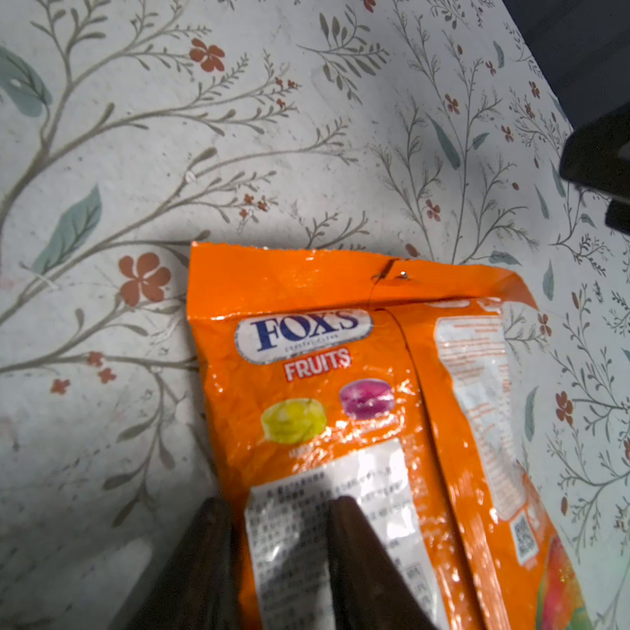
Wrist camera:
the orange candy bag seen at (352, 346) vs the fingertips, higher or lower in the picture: Higher.
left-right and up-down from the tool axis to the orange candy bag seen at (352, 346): Right: 2.3 cm, then up: 3.5 cm.
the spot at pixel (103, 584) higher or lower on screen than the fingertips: Lower.
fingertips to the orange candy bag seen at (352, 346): 4.8 cm.
